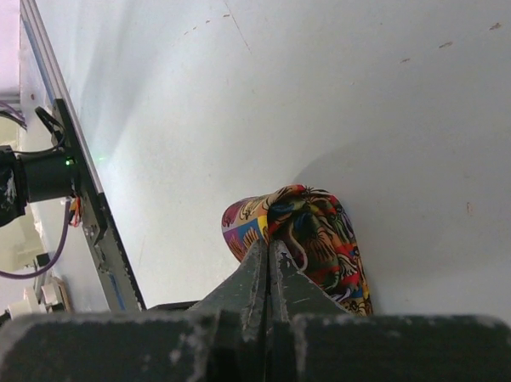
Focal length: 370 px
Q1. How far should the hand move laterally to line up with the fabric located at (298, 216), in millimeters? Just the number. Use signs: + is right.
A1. +12

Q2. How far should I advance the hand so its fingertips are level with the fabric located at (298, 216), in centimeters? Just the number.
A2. 1.2

